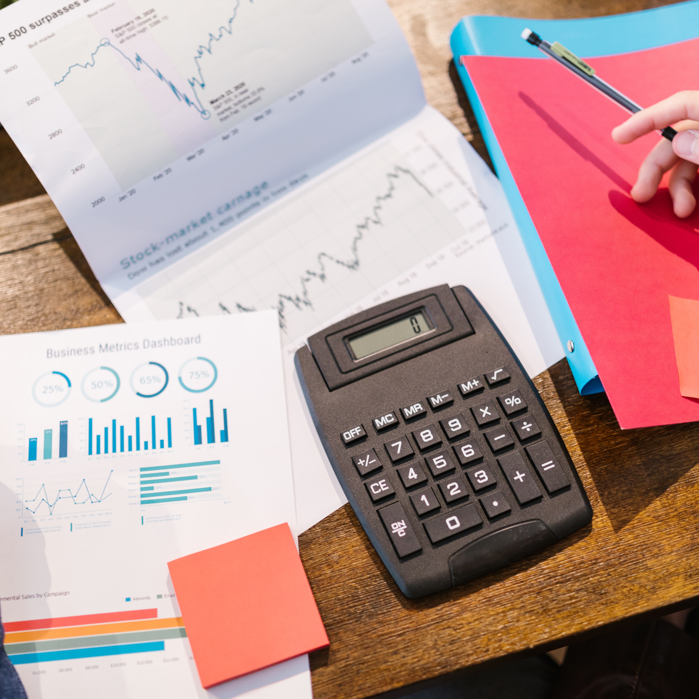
Pick the nearer of the red paper at (247,606) and the black pen at (585,73).
The red paper.
Can you tell me whether the black calculator or the spot at pixel (420,196) is closer to the camera?
The black calculator.
Straight-line distance, the black calculator at (439,438) to the red paper at (247,606)?
~15.0 cm.
